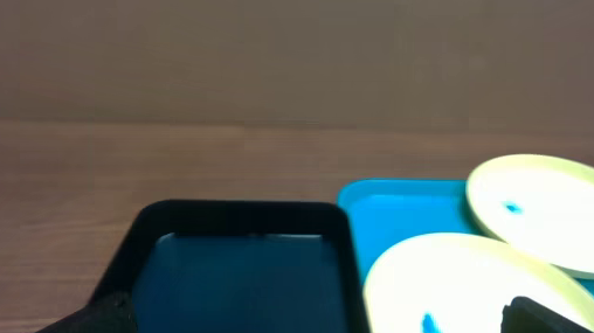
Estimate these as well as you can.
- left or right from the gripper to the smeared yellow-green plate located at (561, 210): right
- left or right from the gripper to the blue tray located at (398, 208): right
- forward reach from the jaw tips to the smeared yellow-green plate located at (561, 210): 29.5 cm
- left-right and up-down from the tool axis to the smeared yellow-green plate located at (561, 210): 27.1 cm right, 14.7 cm down
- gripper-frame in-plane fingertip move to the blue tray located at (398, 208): 8.7 cm right, 14.8 cm down
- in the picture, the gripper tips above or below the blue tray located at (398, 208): below
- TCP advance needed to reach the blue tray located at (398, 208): 30.2 cm
